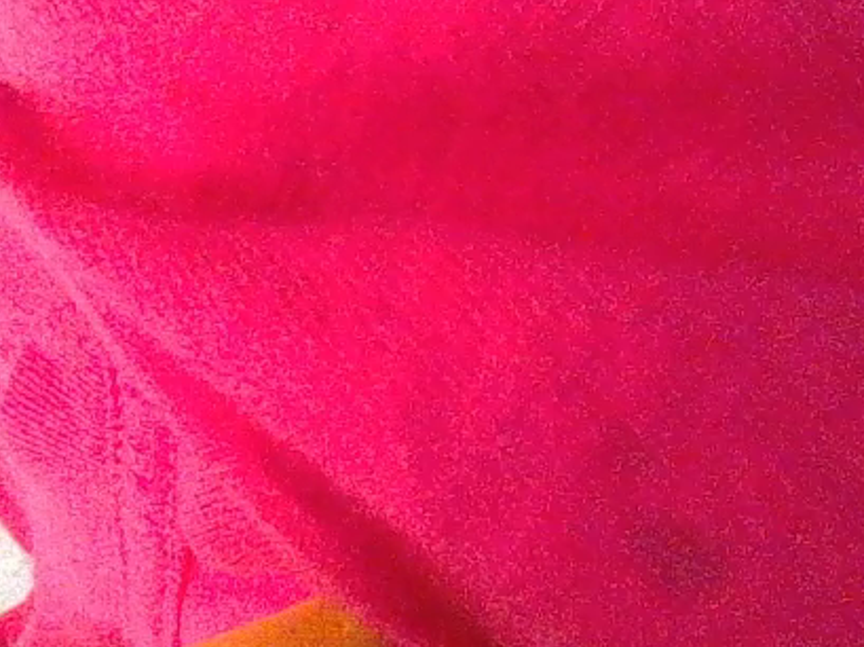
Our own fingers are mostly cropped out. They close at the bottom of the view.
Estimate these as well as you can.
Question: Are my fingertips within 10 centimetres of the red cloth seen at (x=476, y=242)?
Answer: Yes.

